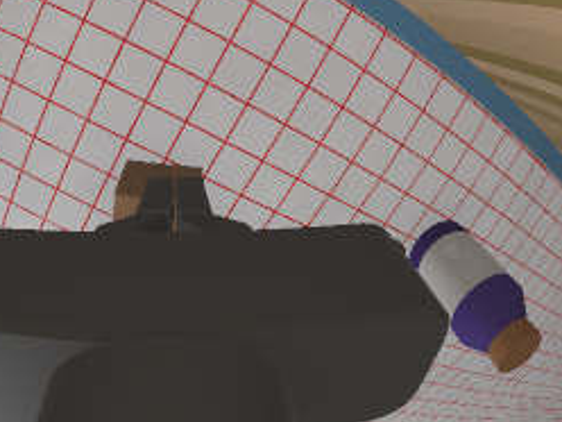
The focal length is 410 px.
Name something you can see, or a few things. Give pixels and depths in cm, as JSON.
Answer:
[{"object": "bottle", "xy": [477, 296], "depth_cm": 21.9}]

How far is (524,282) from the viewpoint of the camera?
1.121 feet

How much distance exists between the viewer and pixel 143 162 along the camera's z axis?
212 mm

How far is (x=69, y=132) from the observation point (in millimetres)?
196

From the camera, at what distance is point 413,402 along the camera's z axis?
15.61 inches

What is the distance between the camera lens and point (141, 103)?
0.197 meters

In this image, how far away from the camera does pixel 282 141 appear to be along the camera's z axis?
0.735 ft

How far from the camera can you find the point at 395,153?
24.3 centimetres

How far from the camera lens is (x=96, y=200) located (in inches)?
8.62
